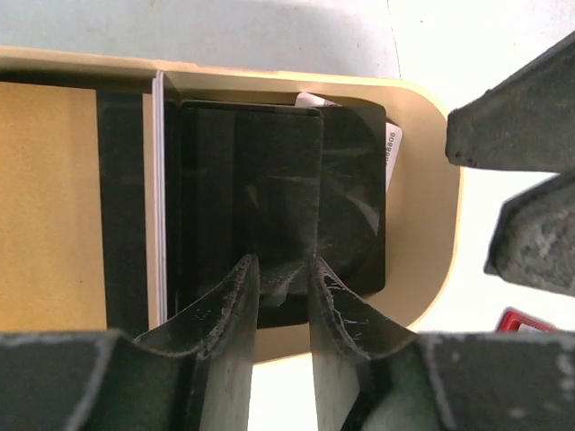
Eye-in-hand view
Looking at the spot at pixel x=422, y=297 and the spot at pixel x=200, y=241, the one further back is the spot at pixel x=422, y=297.
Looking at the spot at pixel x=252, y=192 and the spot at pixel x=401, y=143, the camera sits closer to the spot at pixel x=252, y=192.
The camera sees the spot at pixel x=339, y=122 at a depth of fifteen centimetres.
